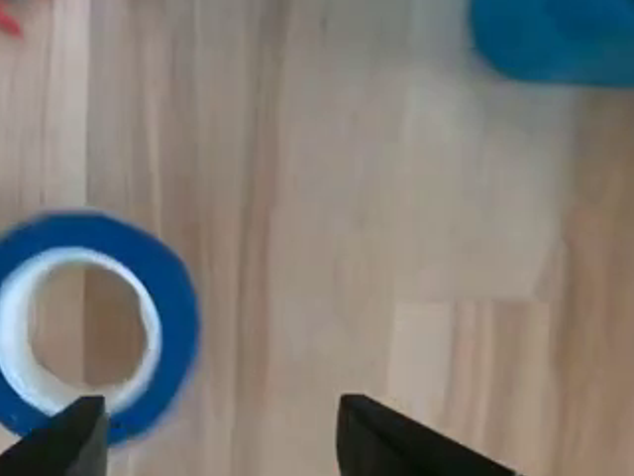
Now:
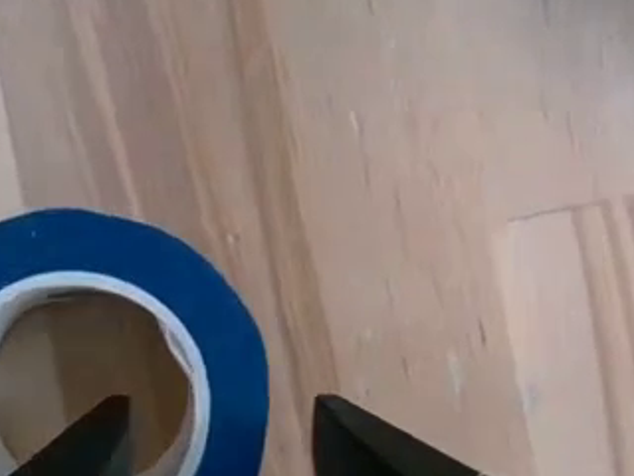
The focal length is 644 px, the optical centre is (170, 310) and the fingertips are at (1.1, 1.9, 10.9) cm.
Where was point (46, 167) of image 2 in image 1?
[106, 182]
